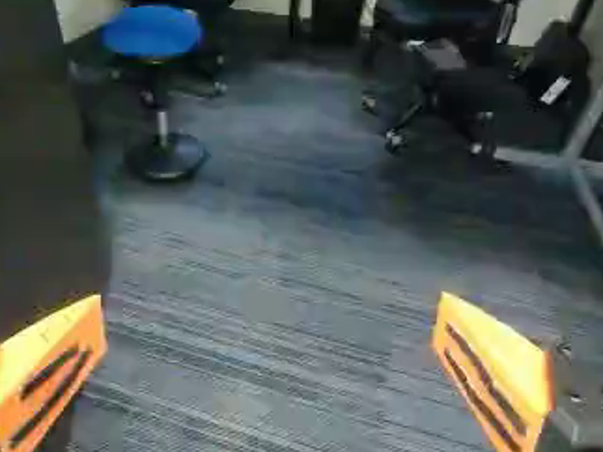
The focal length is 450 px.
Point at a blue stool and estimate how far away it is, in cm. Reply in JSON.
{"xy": [150, 36], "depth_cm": 139.9}
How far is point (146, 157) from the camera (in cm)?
173.5
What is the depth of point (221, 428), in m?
1.014
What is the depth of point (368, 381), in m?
1.114
